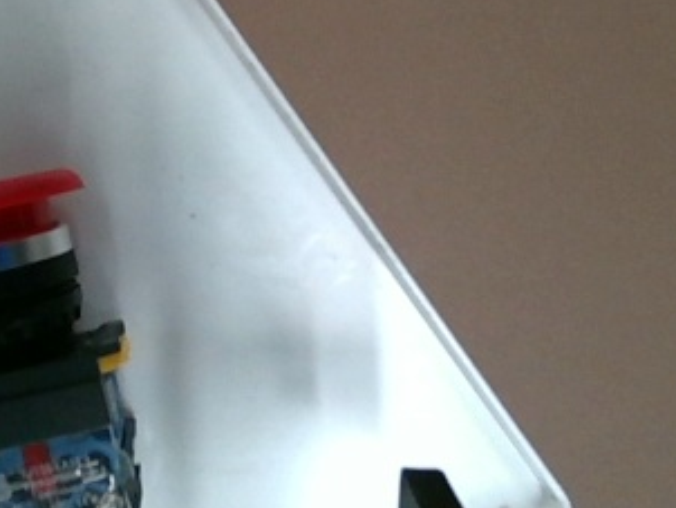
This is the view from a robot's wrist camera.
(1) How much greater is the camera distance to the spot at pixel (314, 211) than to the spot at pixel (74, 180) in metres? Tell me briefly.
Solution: Depth-wise, the spot at pixel (314, 211) exceeds the spot at pixel (74, 180) by 0.029 metres.
